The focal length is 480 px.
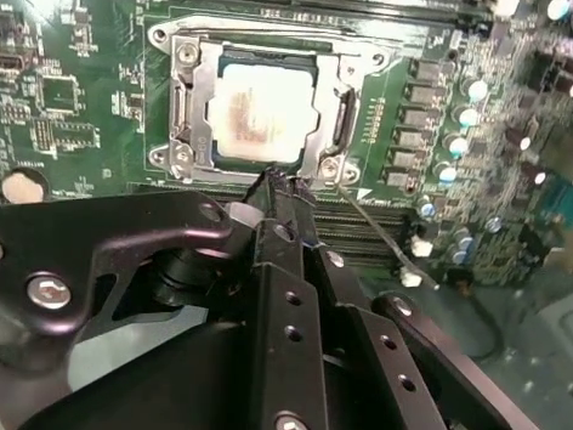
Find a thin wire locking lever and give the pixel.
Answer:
[375, 226]

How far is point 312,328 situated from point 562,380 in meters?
0.176

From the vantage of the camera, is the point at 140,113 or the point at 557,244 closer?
the point at 140,113

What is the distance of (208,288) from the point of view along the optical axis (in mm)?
111

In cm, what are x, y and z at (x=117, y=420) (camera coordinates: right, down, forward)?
(-2.1, 2.6, 5.8)

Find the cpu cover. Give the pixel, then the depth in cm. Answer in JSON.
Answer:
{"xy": [189, 92], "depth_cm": 20.8}

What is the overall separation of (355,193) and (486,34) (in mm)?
90

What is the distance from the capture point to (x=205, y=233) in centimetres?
10.3

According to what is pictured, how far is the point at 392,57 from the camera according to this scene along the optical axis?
0.213 m

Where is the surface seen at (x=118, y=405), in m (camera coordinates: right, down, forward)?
(-0.022, 0.025, 0.060)

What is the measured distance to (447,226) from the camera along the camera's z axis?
261 mm

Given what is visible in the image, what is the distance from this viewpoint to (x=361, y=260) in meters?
0.268

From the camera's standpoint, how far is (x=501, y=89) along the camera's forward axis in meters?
0.225

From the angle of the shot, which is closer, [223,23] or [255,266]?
[255,266]

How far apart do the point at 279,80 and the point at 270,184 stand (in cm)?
6.9

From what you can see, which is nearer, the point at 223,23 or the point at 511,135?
the point at 223,23

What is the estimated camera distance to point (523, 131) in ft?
0.771

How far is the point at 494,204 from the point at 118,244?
0.722ft

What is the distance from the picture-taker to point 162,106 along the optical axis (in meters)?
0.216
